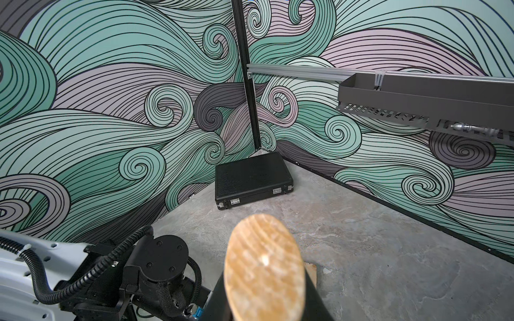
(1) What is the longest measurement of the ribbed black case seen at (254, 178)? Report lengths in mm. Return JSON.
Solution: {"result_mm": 298}
(2) Guess how far the ribbed black case seen at (254, 178) is from the lens. Report lengths in mm. Return JSON.
Solution: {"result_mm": 721}
